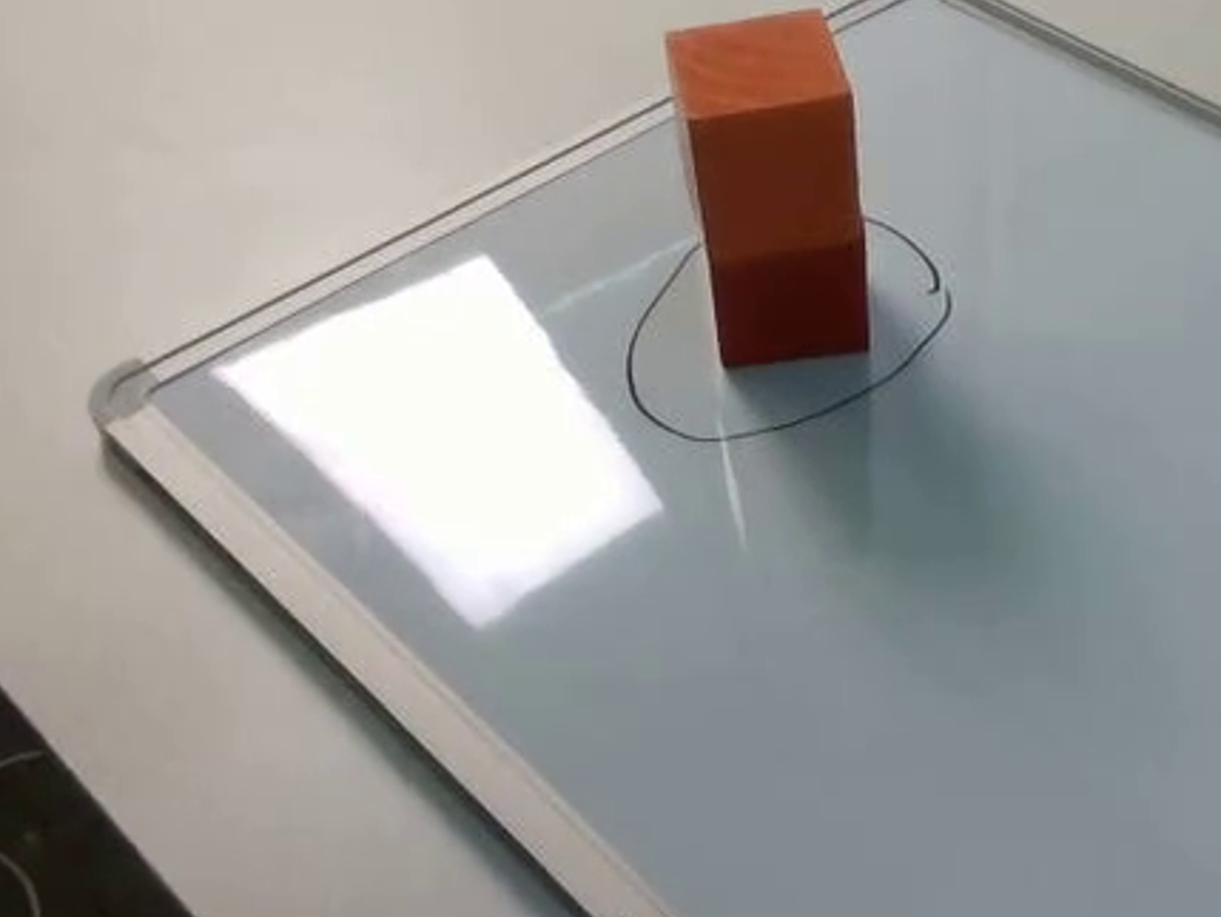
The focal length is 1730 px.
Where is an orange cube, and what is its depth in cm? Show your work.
Pixel: (758, 84)
Edge pixels: (751, 22), (806, 356)
Span in pixels = √((806 - 751)² + (356 - 22)²) = 338 px
Physical span ≈ 10.6 cm
Depth = focal length × physical span / span in pixels = 1730 × 10.6 / 338 = 54.3 cm
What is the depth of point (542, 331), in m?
0.60
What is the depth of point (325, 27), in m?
0.75
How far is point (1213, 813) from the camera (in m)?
0.46
